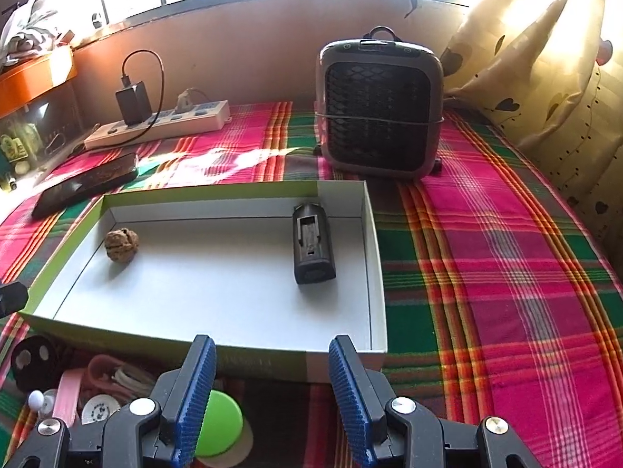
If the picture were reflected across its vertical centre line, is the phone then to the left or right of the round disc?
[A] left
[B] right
B
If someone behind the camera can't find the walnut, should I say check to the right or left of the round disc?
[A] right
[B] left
B
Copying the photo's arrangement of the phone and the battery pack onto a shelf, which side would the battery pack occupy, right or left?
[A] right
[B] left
A
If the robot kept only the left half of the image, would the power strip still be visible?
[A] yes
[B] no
A
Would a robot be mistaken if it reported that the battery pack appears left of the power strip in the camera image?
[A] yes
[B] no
A
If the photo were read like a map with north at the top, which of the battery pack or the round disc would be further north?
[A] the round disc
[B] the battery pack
B
